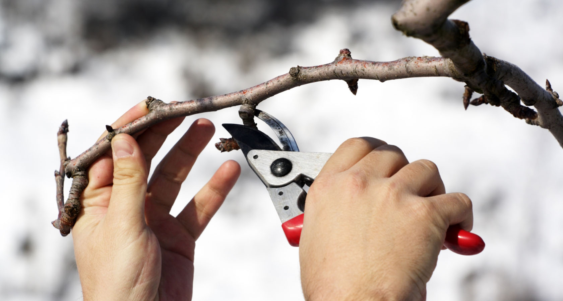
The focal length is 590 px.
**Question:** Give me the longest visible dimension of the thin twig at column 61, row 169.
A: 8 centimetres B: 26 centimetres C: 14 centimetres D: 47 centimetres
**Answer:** A

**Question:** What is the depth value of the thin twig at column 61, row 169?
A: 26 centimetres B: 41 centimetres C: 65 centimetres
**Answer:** B

